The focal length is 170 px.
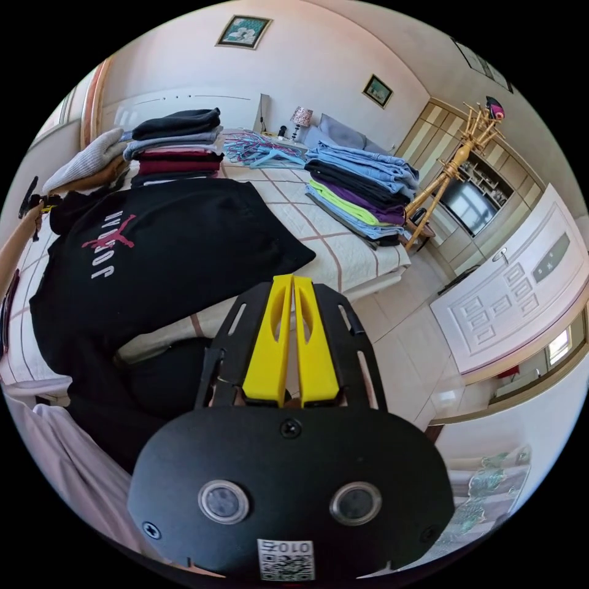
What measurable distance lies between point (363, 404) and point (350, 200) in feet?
1.657

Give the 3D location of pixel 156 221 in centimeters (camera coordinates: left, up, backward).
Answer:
(27.2, 15.5, -25.2)

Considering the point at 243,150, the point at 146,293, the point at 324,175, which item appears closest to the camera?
the point at 146,293

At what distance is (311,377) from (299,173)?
80.9 cm

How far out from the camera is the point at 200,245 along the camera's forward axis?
0.261 meters

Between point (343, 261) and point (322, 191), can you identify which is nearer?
point (343, 261)

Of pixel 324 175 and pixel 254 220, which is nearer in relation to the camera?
pixel 254 220

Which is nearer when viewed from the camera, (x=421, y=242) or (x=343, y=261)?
(x=343, y=261)

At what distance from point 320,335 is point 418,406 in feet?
3.868

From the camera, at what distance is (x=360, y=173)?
0.369m

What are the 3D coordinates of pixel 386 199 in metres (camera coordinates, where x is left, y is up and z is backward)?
(-0.229, 0.254, -0.355)

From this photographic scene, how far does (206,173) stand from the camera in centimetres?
38.3

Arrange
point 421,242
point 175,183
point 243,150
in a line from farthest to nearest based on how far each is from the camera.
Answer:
1. point 421,242
2. point 243,150
3. point 175,183

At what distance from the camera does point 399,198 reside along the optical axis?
1.255ft

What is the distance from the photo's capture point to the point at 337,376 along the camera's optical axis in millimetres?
65

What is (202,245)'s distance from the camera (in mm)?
263

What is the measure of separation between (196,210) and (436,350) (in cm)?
163.3

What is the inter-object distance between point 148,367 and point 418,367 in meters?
1.291

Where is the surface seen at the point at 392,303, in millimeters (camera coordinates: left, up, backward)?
(-700, -18, -1130)

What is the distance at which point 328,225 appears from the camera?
43.6cm

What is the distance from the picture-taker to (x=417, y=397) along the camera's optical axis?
2.594 feet

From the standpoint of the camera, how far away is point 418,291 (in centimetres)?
138.4

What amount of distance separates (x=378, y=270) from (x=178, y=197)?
1.794ft
